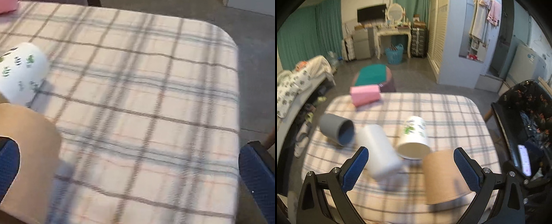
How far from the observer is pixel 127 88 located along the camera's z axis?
1.007ft

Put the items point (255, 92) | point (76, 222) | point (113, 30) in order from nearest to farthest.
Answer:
point (76, 222), point (113, 30), point (255, 92)

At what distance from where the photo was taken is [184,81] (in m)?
0.312

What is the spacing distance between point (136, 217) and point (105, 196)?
34 millimetres

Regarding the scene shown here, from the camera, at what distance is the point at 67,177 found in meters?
0.243

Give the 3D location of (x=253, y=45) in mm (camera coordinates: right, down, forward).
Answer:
(546, -291, 1128)

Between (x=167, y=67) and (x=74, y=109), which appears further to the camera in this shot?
(x=167, y=67)

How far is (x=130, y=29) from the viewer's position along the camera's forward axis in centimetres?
36.9

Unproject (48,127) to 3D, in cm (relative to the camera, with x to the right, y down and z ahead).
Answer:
(-7.3, 1.4, 21.0)

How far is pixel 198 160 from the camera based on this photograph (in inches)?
9.97

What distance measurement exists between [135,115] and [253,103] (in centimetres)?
79.5

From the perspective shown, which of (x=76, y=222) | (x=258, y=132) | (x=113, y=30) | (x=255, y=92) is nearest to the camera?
(x=76, y=222)

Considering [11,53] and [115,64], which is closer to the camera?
[11,53]

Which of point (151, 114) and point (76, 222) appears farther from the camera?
point (151, 114)

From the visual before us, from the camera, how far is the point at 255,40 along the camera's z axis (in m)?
1.149

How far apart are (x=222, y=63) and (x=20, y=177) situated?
0.271 metres

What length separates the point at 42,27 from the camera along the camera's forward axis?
0.376 meters

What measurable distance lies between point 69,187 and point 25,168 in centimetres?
6.7

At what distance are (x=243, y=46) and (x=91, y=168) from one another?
3.541ft

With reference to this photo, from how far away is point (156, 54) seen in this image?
0.339 meters

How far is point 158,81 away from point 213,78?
0.069 m

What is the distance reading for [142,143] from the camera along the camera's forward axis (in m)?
0.266

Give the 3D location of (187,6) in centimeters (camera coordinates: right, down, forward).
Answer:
(27.3, -54.9, 130.4)
